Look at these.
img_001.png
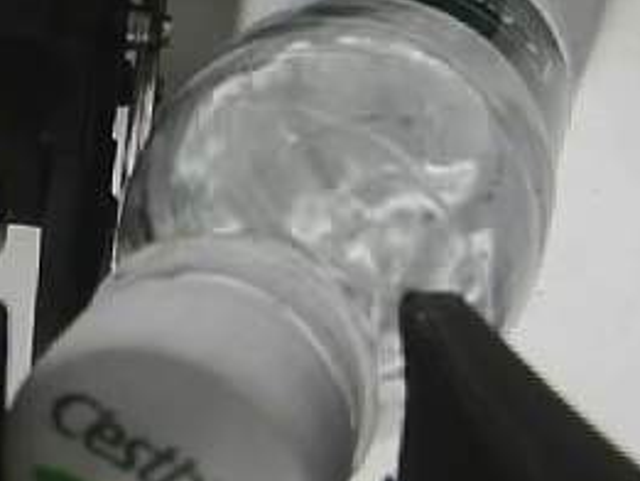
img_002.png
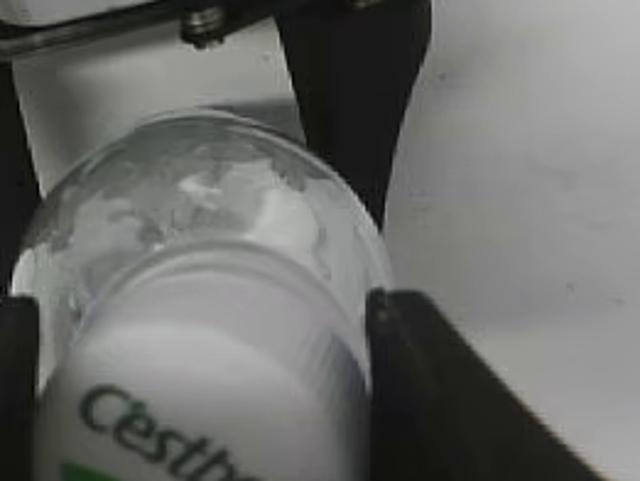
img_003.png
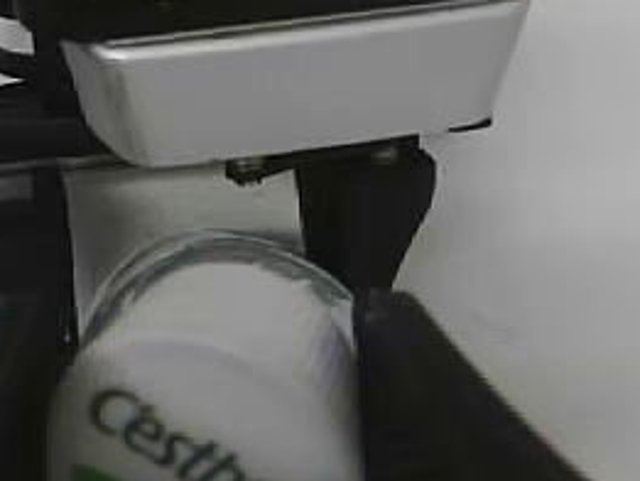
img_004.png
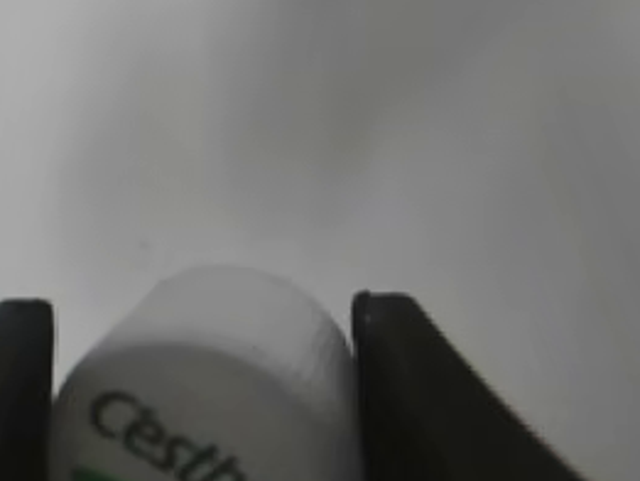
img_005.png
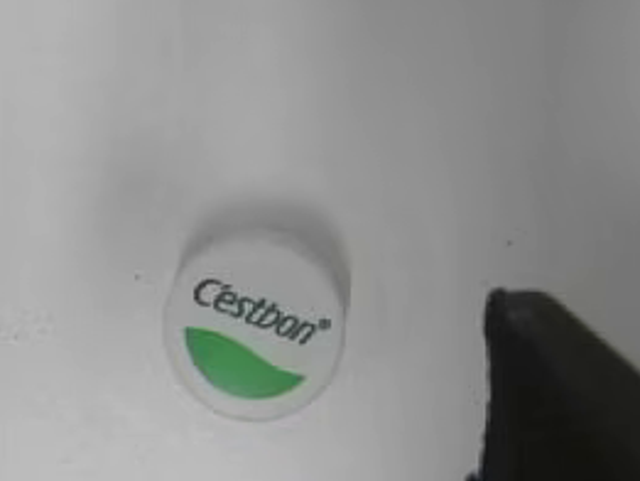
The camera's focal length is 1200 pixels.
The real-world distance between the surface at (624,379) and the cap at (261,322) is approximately 3.9 in.
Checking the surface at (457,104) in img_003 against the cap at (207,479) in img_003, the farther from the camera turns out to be the surface at (457,104) in img_003.
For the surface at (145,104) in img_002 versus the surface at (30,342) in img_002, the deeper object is the surface at (145,104) in img_002.
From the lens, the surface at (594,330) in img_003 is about 13.2 in away.
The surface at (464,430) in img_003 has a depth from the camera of 3.7 in.
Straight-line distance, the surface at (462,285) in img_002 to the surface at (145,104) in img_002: 3.4 in.
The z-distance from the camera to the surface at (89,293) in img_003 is 12.5 in.
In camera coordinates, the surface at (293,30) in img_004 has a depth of 6.0 in.
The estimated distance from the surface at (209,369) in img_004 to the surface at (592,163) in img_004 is 3.0 in.
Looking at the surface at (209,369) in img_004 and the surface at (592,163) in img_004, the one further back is the surface at (592,163) in img_004.
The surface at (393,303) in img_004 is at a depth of 4.6 in.
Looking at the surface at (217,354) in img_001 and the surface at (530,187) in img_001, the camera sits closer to the surface at (217,354) in img_001.
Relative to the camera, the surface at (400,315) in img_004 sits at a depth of 4.5 in.
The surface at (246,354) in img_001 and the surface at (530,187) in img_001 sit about 3.2 in from each other.
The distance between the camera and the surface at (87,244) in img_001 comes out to 9.2 in.
